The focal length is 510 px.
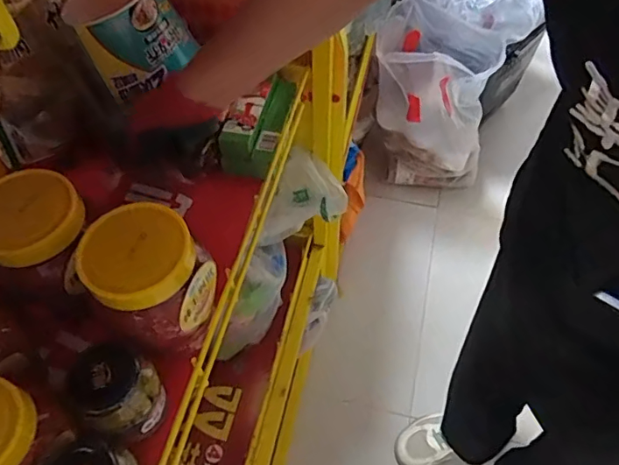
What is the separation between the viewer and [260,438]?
0.832 m

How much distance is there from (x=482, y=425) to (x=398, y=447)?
194 millimetres

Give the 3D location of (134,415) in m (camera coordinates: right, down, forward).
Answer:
(-0.148, 0.154, 0.425)

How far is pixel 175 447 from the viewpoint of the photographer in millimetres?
439

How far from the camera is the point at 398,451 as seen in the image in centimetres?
109.7

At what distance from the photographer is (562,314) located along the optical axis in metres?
0.579

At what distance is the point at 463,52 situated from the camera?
4.076 feet

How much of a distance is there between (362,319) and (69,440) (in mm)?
1043

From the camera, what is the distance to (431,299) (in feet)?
4.560

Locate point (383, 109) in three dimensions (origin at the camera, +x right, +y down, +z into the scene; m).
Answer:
(0.196, -0.323, 1.340)

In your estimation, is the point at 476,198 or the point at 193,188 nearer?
the point at 193,188

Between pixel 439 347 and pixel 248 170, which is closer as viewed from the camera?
pixel 248 170

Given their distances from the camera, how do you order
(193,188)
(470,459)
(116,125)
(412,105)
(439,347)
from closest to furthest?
(116,125) < (193,188) < (470,459) < (412,105) < (439,347)

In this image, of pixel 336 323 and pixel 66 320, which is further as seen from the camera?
pixel 336 323

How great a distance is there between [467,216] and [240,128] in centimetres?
99.8

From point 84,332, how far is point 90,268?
0.165m

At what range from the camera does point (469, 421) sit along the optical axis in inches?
39.70

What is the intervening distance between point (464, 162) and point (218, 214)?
3.137ft

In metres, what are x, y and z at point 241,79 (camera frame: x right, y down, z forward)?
(-0.065, -0.145, 0.481)

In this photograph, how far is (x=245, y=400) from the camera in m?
0.898

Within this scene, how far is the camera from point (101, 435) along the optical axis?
41.0cm

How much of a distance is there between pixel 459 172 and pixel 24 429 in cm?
125.9

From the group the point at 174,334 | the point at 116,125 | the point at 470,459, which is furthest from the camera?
the point at 470,459
